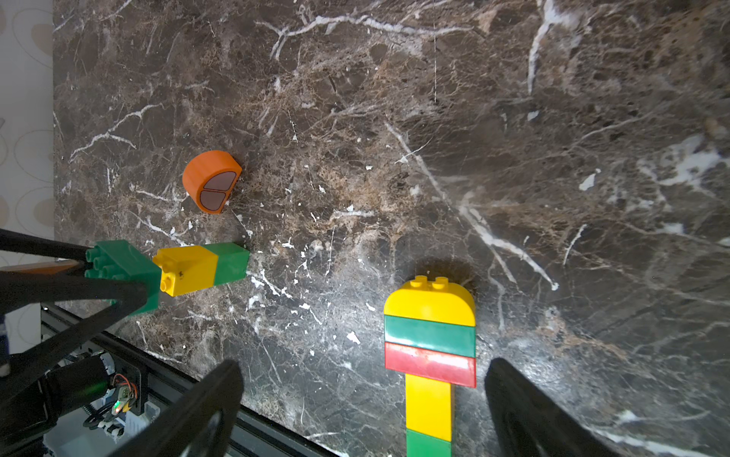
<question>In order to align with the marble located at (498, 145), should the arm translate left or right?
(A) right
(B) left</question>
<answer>(A) right</answer>
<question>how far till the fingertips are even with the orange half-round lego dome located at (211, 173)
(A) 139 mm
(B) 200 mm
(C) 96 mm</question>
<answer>(B) 200 mm</answer>
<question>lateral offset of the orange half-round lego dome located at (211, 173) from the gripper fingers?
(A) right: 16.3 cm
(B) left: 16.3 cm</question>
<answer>(B) left: 16.3 cm</answer>
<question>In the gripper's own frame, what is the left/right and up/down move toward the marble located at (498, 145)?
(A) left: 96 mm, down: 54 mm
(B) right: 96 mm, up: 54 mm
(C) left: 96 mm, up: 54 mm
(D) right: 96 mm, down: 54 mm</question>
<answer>(B) right: 96 mm, up: 54 mm</answer>
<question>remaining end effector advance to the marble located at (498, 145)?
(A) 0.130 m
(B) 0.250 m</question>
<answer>(A) 0.130 m</answer>
